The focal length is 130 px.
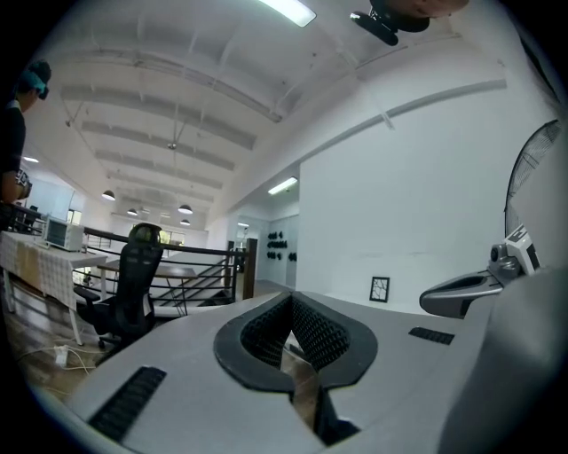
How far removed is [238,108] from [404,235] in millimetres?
3108

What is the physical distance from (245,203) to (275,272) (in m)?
2.547

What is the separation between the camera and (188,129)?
2214 millimetres

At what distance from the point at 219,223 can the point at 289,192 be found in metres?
2.594

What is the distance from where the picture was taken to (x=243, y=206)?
319.3 centimetres

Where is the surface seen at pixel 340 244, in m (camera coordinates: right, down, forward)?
(0.407, 0.145, 0.988)

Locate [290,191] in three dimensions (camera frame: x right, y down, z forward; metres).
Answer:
(0.102, -1.056, 4.131)

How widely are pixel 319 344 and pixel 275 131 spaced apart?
2.836 metres

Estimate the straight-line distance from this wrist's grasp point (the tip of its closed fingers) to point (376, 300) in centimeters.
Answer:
85.7

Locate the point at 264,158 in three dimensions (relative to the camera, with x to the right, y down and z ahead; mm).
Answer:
(-412, -1235, 2289)

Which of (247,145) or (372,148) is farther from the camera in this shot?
(247,145)

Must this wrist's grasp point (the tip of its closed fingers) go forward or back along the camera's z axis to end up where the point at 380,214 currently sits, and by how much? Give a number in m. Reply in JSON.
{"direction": "forward", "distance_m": 0.683}

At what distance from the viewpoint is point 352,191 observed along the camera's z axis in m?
0.979

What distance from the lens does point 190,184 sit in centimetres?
415.8

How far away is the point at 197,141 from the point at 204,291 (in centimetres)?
350.6

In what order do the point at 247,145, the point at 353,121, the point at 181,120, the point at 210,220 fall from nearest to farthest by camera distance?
1. the point at 353,121
2. the point at 181,120
3. the point at 247,145
4. the point at 210,220

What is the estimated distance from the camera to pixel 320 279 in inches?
41.49

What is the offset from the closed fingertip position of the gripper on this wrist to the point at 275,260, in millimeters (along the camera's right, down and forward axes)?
(-411, 1133, 4354)

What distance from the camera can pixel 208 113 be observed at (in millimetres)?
2006

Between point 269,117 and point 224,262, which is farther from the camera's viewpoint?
point 224,262

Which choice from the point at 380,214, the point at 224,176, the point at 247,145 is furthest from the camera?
the point at 224,176

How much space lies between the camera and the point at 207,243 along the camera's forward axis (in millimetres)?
4708

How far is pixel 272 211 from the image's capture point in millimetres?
4930

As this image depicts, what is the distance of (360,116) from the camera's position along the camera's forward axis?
0.915 metres

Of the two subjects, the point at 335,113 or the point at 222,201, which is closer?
the point at 335,113

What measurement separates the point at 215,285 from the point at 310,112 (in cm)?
367.9

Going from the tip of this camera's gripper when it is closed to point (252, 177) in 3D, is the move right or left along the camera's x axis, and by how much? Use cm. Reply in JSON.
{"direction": "left", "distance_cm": 70.6}
